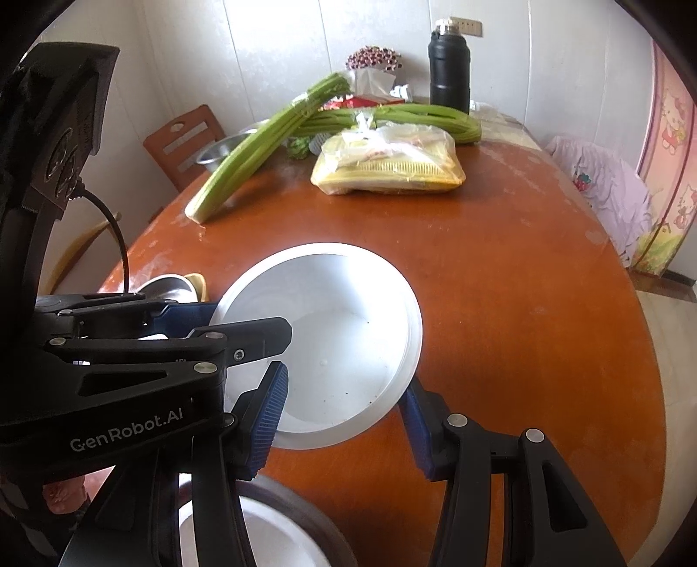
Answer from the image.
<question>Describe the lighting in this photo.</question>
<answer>The scene is lit by soft, fairly even indoor light, with a pale sheen on parts of the tabletop.</answer>
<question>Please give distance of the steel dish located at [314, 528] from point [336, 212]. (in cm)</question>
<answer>33.6</answer>
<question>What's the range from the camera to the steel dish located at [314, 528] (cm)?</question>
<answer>10.3</answer>
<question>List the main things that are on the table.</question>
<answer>White bowls, metal bowls, long green vegetables, a bagged yellow item, a black bottle, small dried-looking flowers</answer>
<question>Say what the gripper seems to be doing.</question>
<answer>It seems to be holding a white bowl tilted above the table, perhaps to move or stack it.</answer>
